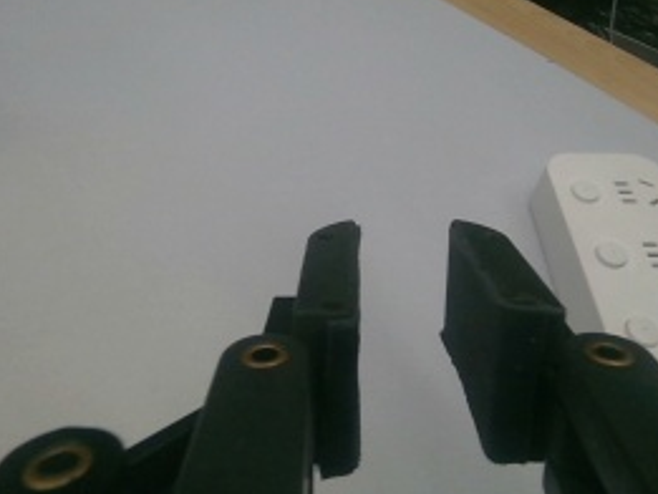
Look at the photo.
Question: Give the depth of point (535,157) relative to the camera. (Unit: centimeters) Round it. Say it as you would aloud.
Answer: Thirty-four centimetres

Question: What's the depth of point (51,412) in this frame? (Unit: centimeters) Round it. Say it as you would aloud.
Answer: Twenty-four centimetres

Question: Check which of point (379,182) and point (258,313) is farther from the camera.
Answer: Point (379,182)

